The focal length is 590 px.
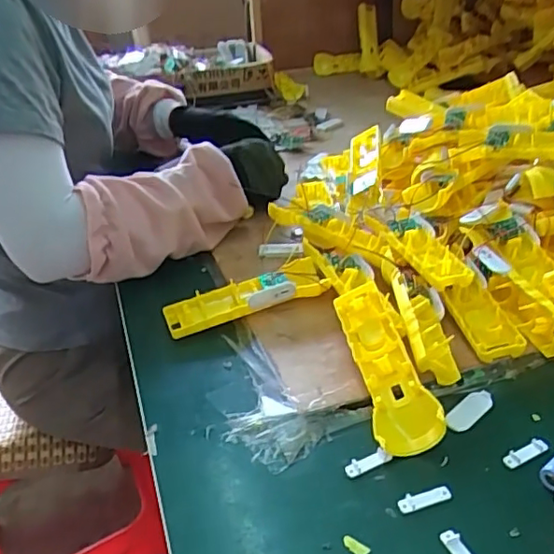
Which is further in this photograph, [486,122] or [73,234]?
[486,122]

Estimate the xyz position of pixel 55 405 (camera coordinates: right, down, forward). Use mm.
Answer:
(-299, 174, 801)

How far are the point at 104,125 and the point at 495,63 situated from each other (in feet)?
2.652

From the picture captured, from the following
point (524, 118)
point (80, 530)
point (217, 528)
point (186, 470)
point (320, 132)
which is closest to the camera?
point (217, 528)

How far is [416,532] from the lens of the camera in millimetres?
386

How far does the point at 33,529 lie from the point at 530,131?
1.298m

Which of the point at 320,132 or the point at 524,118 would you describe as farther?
the point at 320,132

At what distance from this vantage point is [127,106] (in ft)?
3.126

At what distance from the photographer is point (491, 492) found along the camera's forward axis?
0.407 m

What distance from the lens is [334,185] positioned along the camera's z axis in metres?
0.811

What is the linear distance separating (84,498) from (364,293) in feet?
3.521

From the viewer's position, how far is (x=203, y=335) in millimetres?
579

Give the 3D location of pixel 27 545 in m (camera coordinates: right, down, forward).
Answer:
(-0.561, 0.604, 1.329)

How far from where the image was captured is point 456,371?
0.490m

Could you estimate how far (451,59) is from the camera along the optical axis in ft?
3.949

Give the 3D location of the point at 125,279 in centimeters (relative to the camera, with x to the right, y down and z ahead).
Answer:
(-16.7, 0.3, 65.3)

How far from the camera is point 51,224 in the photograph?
616 millimetres

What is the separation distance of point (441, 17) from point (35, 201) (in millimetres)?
1081

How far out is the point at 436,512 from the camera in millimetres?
396

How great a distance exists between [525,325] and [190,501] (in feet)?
1.079

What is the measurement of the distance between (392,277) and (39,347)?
0.485 metres

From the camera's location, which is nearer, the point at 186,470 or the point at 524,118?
the point at 186,470

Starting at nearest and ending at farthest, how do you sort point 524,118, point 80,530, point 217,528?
point 217,528
point 524,118
point 80,530
